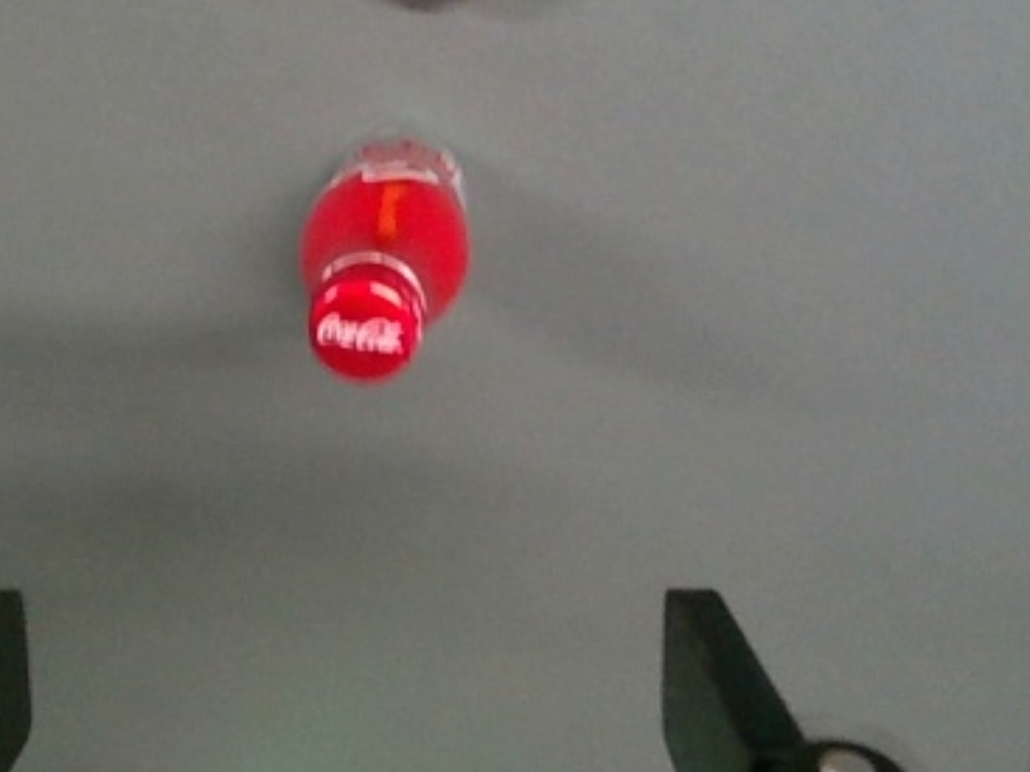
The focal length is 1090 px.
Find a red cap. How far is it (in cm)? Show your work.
Position in the image: (366, 324)
Edge pixels: (366, 265), (366, 380)
Apparent size = 380 - 265 = 115 px
Physical size ≈ 2.8 cm
Distance = focal length × physical size / apparent size = 1090 × 2.8 / 115 = 26.5 cm
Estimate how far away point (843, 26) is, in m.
0.420
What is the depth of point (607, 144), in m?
0.431
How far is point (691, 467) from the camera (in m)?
0.461
